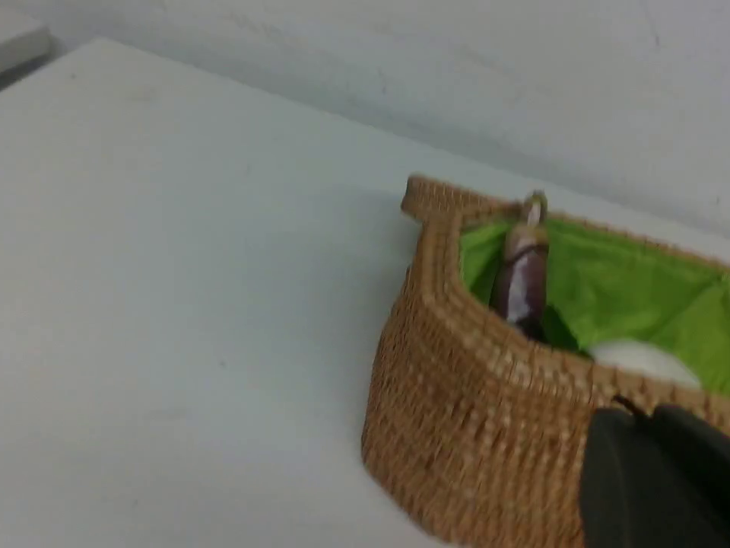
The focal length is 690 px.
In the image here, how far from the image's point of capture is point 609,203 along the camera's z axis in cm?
72.6

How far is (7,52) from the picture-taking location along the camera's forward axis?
72.7 centimetres

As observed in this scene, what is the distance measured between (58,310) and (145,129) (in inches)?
11.26

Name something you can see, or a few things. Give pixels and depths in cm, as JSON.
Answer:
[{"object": "basket", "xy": [483, 425], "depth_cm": 29.3}, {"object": "vegetables", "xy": [524, 271], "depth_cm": 39.8}]

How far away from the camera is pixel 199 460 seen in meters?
0.368

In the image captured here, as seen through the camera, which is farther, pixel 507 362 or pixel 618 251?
pixel 618 251

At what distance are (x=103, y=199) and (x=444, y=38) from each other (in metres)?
0.360

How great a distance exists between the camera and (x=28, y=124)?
24.05 inches

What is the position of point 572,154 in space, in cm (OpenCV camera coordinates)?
(21.5, -12.4, 71.4)

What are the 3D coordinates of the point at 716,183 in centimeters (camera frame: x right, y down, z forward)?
(35.5, -9.1, 69.4)

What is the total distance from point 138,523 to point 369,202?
1.361 feet

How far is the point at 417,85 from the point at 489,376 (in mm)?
488

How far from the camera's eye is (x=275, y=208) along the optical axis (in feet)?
2.027

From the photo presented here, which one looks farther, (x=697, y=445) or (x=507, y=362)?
(x=507, y=362)

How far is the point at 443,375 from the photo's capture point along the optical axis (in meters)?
0.303

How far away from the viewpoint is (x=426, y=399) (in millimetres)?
312

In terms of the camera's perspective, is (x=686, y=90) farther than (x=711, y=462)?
Yes

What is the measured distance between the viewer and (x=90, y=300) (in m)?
0.448
